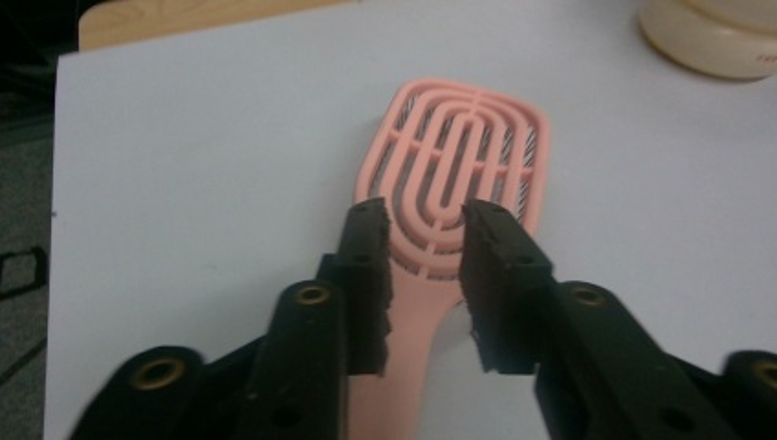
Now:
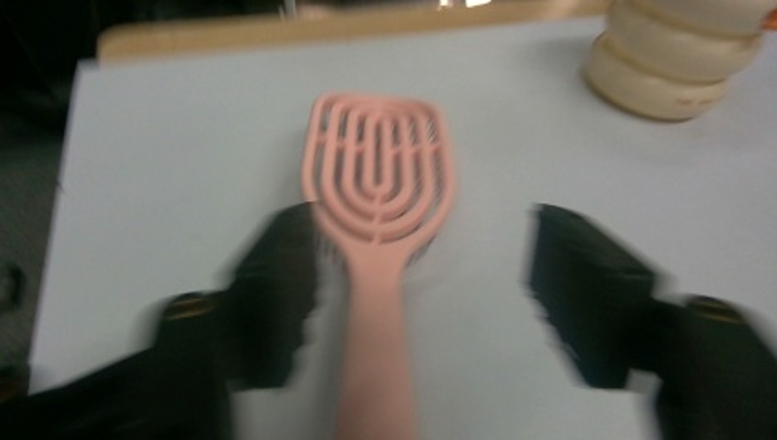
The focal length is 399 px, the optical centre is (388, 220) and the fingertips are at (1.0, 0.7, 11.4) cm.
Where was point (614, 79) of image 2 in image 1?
[678, 34]
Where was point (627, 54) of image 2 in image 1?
[696, 2]
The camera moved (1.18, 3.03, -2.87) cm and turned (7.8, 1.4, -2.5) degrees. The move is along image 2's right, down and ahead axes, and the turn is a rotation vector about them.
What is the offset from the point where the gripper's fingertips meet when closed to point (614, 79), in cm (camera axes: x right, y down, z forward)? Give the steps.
Match in image 1: (678, 34)
Lens distortion: small
Corrected for the turn = (678, 34) rotated by (-7.8, -1.4, 2.5) degrees = (656, 111)
Shift in x = 656 - 614 = 42 px
Pixels from centre = 656 - 388 = 268 px
Depth = (focal length * move right - pixels from centre * move ahead) / shift = (399 * 1.18 - 268 * (-2.87)) / 42 = (470.82 - (-769.16)) / 42 = 1239.98 / 42 = 29.5 cm
Right of the camera ~ 16.9 cm
Down from the camera ~ -10.5 cm
From the fingertips = (right, down, depth) - fingertips = (16.9, -10.5, 29.5) - (1.0, 0.7, 11.4) = (15.9, -11.2, 18.1) cm
Between the fingers? no
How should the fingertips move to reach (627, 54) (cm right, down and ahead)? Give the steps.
Match in image 1: (696, 2)
Lens distortion: small
Corrected for the turn = (696, 2) rotated by (-7.8, -1.4, 2.5) degrees = (671, 83)
Shift in x = 671 - 627 = 44 px
Pixels from centre = 671 - 388 = 283 px
Depth = (focal length * move right - pixels from centre * move ahead) / shift = (399 * 1.18 - 283 * (-2.87)) / 44 = (470.82 - (-812.21)) / 44 = 1283.03 / 44 = 29.2 cm
Right of the camera ~ 17.7 cm
Down from the camera ~ -12.3 cm
From the fingertips = (right, down, depth) - fingertips = (17.7, -12.3, 29.2) - (1.0, 0.7, 11.4) = (16.7, -13.0, 17.8) cm
Between the fingers? no
